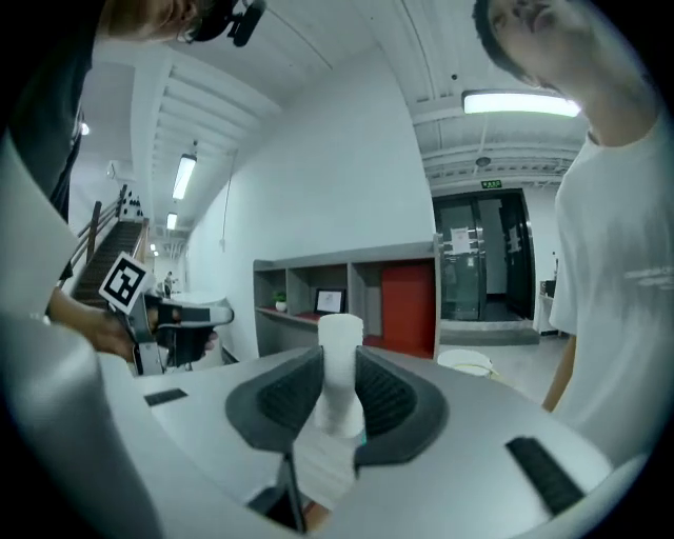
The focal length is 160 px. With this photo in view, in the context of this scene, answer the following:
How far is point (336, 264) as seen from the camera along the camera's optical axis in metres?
0.562

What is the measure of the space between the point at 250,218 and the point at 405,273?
1262 mm

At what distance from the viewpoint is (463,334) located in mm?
2359

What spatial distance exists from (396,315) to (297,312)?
1.420ft

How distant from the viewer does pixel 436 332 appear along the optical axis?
0.373 metres

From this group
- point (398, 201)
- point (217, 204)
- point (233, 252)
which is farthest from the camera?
point (217, 204)

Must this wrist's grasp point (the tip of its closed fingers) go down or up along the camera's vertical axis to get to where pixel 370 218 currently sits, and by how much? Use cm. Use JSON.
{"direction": "up", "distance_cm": 25.8}

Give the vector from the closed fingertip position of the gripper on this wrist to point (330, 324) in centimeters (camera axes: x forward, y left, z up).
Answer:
(0.4, 0.1, 1.3)

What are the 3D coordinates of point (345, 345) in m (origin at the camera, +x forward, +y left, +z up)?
(0.107, -0.003, -0.055)

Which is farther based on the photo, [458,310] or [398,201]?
[458,310]

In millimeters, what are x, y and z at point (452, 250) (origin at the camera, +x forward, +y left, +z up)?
(2677, -2125, 370)

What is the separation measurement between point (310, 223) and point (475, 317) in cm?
337.6

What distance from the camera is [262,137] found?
1.220 m

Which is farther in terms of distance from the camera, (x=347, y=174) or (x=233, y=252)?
(x=233, y=252)

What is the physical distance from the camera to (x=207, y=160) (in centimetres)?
166.7

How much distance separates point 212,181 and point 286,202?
2638 mm

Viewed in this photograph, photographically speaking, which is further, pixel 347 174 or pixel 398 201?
pixel 347 174

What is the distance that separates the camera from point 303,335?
31.37 inches

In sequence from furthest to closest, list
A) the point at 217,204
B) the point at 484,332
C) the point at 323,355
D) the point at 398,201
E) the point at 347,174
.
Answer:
the point at 484,332
the point at 217,204
the point at 347,174
the point at 398,201
the point at 323,355

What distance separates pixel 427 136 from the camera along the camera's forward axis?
1.510 metres

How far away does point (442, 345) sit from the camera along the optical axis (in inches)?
88.75

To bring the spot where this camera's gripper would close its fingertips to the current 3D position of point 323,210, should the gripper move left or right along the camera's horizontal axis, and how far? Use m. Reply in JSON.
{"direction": "left", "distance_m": 0.078}

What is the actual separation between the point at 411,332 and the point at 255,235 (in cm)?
118.4

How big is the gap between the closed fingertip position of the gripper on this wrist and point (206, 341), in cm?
23.6

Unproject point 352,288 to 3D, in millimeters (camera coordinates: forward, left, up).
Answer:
(504, -35, -63)

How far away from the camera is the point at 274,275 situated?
931mm

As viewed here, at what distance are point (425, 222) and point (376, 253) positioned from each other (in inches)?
8.24
